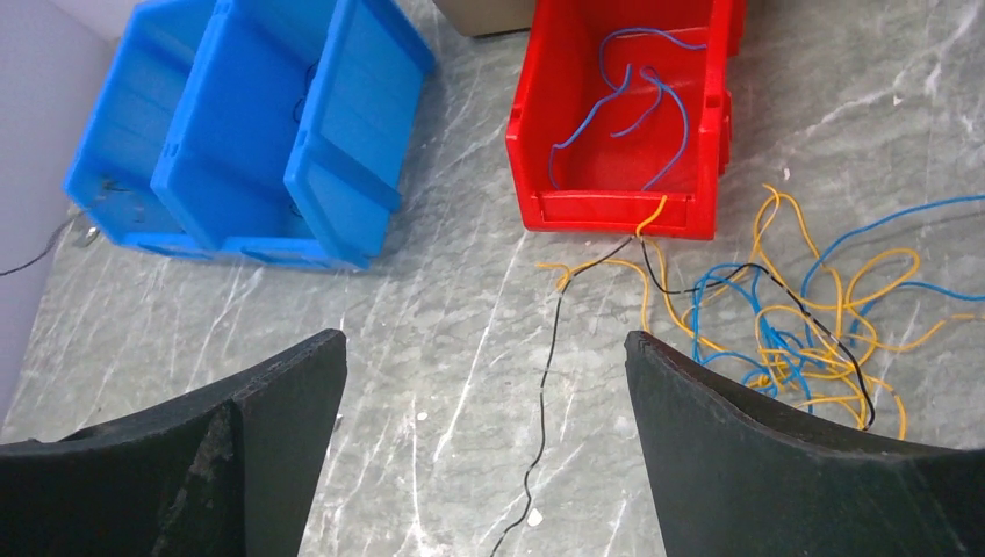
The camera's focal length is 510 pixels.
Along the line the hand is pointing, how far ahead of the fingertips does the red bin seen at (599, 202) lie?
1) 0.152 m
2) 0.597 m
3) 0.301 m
1) 0.152 m
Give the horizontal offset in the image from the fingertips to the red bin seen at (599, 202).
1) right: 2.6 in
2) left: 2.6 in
1) right: 2.6 in
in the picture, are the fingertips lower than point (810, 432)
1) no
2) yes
1) no
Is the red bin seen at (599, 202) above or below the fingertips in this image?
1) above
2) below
1) above
